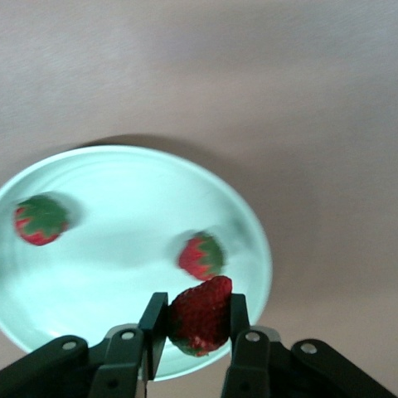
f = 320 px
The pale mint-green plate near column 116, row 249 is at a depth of twenty-four centimetres.
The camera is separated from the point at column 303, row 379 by ten centimetres.
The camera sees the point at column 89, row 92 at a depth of twenty centimetres.
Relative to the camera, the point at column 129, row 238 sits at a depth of twenty-three centimetres.
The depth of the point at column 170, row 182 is twenty-two centimetres.
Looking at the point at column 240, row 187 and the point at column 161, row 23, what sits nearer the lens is the point at column 161, row 23.
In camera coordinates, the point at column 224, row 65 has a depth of nineteen centimetres.
